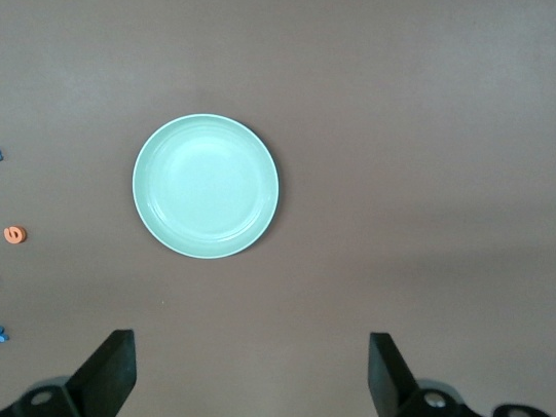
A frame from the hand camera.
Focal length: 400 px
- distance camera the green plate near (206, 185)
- 560 millimetres
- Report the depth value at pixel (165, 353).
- 619 millimetres
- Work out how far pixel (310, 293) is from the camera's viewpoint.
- 592 millimetres
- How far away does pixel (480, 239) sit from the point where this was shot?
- 569 millimetres
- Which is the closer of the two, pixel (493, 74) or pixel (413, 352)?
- pixel (493, 74)
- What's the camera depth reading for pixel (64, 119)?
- 552 millimetres
